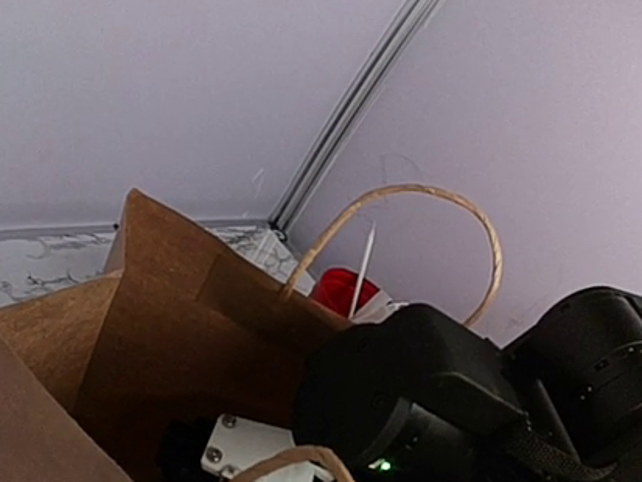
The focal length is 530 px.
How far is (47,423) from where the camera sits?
0.147m

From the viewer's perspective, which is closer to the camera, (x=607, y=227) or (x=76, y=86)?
(x=76, y=86)

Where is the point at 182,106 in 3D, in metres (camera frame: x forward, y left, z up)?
(0.698, 0.192, 0.187)

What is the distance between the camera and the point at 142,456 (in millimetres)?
279

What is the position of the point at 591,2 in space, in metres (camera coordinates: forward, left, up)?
(0.646, -0.383, 0.360)

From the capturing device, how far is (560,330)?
20.9 cm

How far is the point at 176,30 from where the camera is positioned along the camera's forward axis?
608 millimetres

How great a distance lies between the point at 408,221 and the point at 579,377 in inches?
26.42

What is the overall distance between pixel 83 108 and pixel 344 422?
56.7cm

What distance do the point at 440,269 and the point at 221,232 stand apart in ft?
1.188

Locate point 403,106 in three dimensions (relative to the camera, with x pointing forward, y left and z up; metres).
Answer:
(0.856, -0.135, 0.227)

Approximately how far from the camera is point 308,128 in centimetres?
90.1

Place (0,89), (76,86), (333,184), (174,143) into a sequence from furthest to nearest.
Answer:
1. (333,184)
2. (174,143)
3. (76,86)
4. (0,89)

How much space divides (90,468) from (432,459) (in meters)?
0.118

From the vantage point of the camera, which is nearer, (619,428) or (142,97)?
(619,428)

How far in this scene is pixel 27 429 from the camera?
0.501 feet

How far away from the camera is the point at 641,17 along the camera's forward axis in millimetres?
600

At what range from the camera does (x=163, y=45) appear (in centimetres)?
61.1

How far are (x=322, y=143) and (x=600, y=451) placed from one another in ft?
2.670

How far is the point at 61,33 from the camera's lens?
51.1 centimetres

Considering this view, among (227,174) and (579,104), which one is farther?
(227,174)

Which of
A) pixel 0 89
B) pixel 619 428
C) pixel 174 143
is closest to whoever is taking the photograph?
pixel 619 428

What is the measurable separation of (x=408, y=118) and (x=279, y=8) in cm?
29.0
